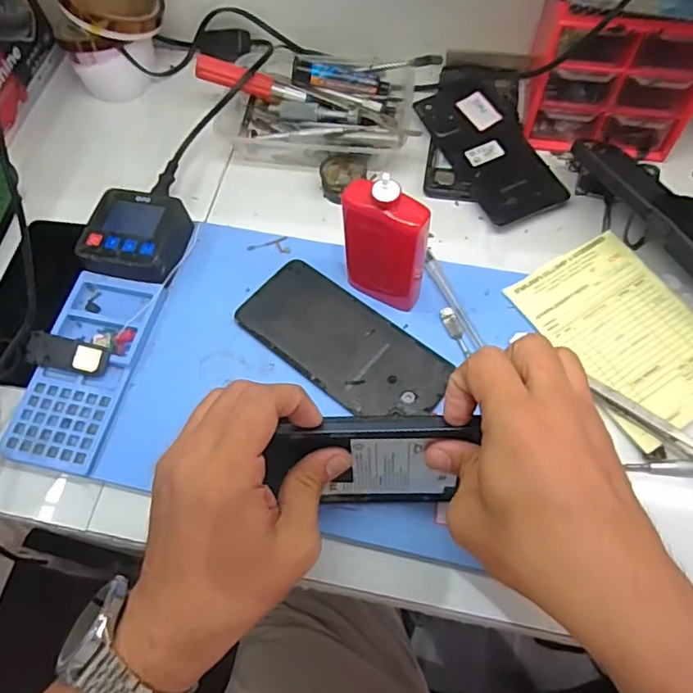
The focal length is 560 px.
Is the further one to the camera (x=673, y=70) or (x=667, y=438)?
(x=673, y=70)

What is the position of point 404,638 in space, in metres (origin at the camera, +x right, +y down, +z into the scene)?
(0.057, 0.289, 0.552)

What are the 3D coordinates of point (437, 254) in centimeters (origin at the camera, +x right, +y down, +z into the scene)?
(7.4, -7.5, 45.7)

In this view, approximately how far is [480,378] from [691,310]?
0.783 ft

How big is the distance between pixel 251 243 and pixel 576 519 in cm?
32.3

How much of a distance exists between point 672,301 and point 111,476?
0.422m

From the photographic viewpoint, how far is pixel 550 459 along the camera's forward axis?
0.243 m

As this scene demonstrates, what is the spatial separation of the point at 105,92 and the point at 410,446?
473 millimetres

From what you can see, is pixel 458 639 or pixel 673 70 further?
pixel 458 639

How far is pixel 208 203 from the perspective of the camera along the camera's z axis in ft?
1.611

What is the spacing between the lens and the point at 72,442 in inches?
15.02

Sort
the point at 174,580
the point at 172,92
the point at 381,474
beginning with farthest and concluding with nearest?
the point at 172,92, the point at 381,474, the point at 174,580

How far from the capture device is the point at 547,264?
43.9 centimetres

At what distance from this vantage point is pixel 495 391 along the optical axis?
266 millimetres

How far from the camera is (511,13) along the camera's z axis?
500mm

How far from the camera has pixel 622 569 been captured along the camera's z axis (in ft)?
0.740

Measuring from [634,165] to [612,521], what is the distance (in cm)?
36.1

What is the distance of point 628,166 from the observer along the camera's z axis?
0.481m

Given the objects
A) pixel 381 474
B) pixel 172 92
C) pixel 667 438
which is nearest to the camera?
pixel 381 474

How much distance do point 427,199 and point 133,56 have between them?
1.056 feet

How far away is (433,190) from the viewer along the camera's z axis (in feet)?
1.578

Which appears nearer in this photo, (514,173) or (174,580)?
(174,580)

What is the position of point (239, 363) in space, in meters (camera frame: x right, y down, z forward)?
(-0.079, 0.012, 0.410)
